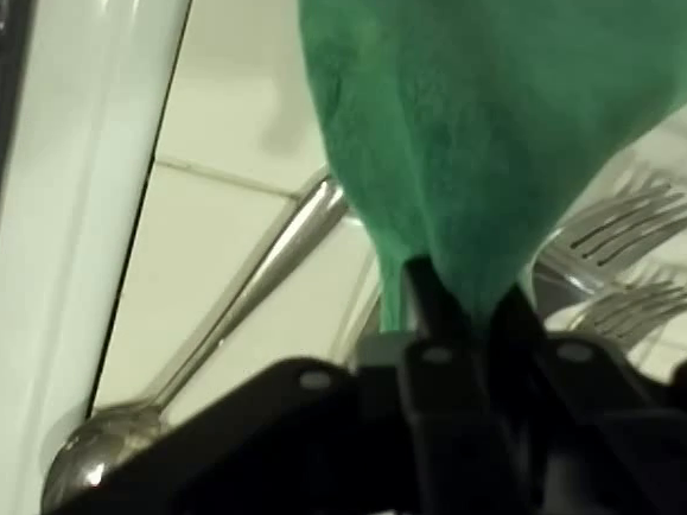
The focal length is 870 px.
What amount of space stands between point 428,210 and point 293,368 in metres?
0.052

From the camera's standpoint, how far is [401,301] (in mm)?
161

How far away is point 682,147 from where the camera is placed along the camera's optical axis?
0.285 m

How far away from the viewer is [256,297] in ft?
0.998

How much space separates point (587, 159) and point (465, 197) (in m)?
0.026

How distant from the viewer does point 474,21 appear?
0.168 meters

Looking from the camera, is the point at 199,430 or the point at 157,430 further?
the point at 157,430

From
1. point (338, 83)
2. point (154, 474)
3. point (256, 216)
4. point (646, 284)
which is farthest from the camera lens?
point (646, 284)

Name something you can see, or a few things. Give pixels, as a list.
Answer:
- spoon (110,444)

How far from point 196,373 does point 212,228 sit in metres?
0.061

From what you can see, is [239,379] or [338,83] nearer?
[338,83]

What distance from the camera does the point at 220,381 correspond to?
325mm

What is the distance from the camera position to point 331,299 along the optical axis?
1.011 ft

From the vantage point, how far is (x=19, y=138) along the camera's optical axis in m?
0.274

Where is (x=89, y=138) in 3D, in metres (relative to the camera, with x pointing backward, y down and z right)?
(-0.274, -0.038, -0.081)

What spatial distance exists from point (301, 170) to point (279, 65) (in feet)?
0.117

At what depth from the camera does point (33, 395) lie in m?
0.327

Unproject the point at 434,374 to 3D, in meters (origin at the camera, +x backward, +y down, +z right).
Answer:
(-0.124, 0.016, 0.013)
